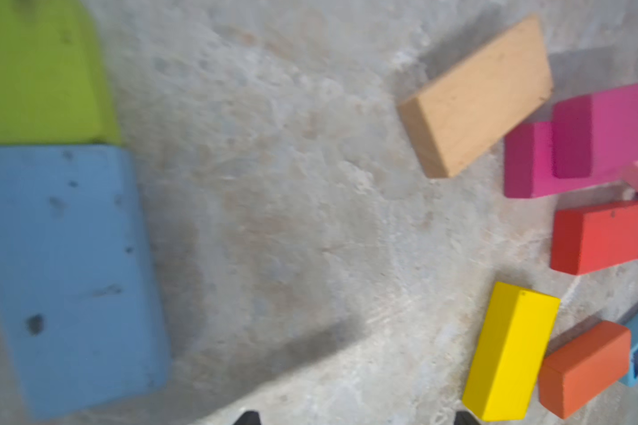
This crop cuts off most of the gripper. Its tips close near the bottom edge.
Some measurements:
How far forward, along the gripper's axis, is the orange block at column 586, row 366 from the tips of the jaws, in centimeters? Answer: 6.0 cm
Fingertips to the light blue block at column 47, row 201: how far, in centimeters? Answer: 9.7 cm
Find the offset of the yellow block at column 521, row 312 from the fingertip point, expressed in the gripper frame. I need it in centimeters. Answer: Right by 7.4 cm; up by 0.4 cm; forward by 4.8 cm
